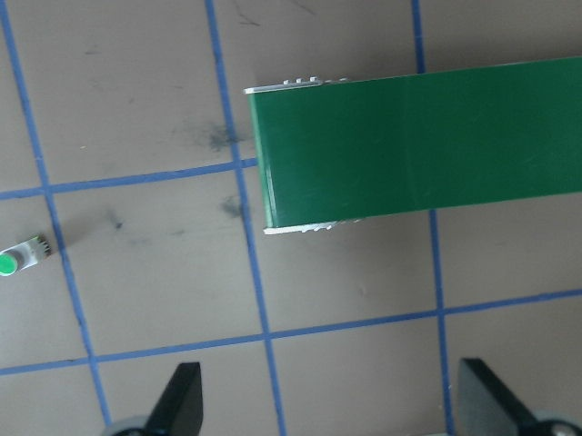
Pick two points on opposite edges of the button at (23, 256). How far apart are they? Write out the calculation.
Physical size ≈ 3.0 cm
Endpoints: (18, 244), (28, 267)
Size in pixels = √((28 − 18)² + (267 − 244)²) = 25 px
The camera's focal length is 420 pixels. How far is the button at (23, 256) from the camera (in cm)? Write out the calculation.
Depth = focal length × physical size / size in pixels = 420 × 3.0 / 25 = 50.4 cm
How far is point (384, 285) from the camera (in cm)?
56.7
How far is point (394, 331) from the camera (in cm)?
58.0
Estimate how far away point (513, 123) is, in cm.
45.8
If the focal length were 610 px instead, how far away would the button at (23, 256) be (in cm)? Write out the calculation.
Depth = focal length × physical size / size in pixels = 610 × 3.0 / 25 = 73.2 cm
